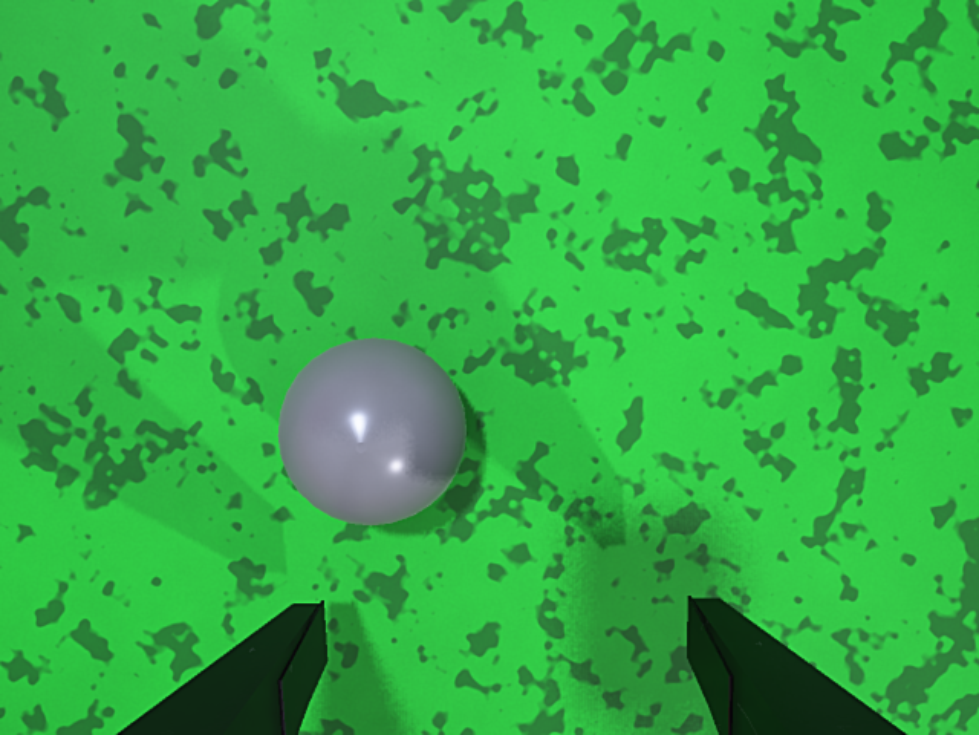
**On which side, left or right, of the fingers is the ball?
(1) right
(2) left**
2

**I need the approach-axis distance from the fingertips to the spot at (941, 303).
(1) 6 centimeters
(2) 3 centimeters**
2

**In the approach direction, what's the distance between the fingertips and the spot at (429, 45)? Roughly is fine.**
3 centimeters

